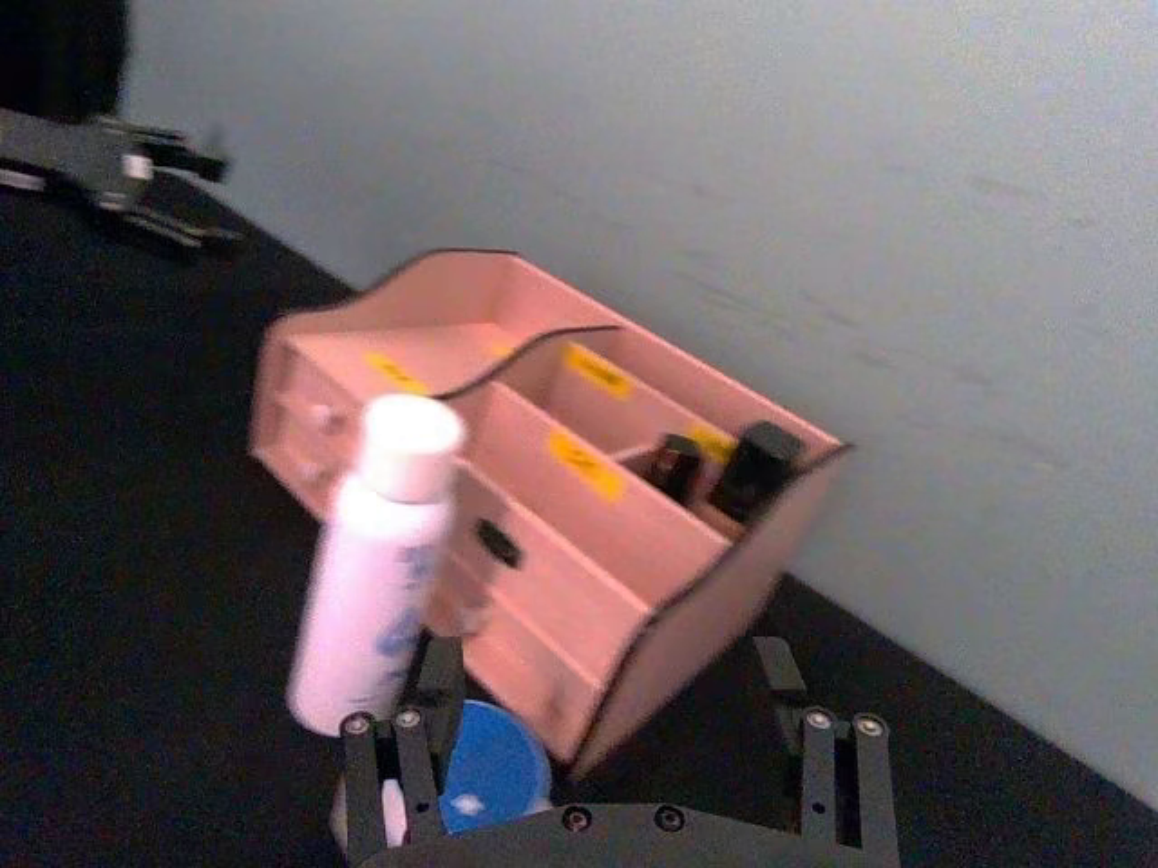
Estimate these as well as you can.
> How wide is the bottle where the fingers would close on it in cm? Roughly is fine. Spell it out.
Five centimetres
> The box and the bottle: which one is nearer to the camera?
The bottle
